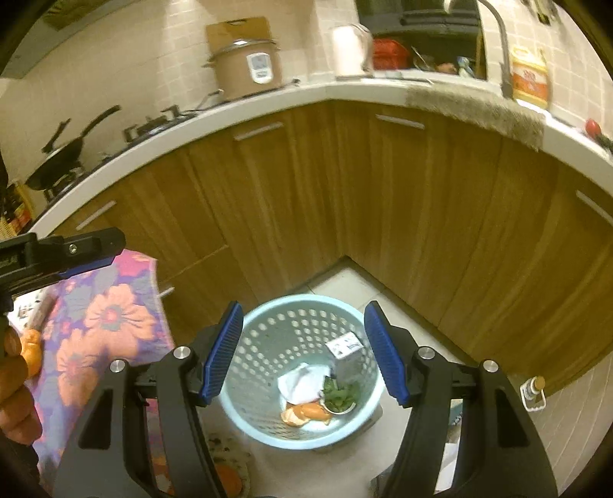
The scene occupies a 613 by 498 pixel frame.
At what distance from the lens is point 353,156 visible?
0.70 m

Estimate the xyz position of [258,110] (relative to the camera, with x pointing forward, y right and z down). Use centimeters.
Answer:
(53.9, -12.5, -36.7)

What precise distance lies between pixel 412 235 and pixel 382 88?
0.42 meters

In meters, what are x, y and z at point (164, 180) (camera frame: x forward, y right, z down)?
(0.506, -0.361, -0.174)

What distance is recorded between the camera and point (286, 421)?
0.43m

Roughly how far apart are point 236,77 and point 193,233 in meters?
0.58

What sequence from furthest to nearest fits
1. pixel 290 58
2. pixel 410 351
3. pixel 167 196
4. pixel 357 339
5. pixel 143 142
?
pixel 290 58, pixel 167 196, pixel 143 142, pixel 357 339, pixel 410 351

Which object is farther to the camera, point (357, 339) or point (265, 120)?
point (265, 120)

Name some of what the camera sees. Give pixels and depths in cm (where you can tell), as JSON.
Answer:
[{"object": "white kettle", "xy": [351, 48], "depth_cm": 61.3}, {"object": "smooth white counter", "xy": [268, 102], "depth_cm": 53.9}, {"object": "small grey carton", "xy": [347, 358], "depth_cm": 36.9}, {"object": "crumpled white tissue", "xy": [303, 379], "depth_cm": 51.0}, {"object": "black pan", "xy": [63, 153]}, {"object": "brown rice cooker", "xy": [247, 69], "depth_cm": 64.1}]

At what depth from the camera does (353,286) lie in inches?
41.26

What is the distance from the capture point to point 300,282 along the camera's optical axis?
3.341ft

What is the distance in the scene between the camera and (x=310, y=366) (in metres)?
0.53

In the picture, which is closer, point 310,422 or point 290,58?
point 310,422

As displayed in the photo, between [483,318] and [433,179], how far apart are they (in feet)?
1.35

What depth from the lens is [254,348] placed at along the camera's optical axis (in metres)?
0.43

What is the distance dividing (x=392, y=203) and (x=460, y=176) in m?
0.26

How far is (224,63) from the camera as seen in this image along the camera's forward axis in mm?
625

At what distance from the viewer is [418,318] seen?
858 millimetres
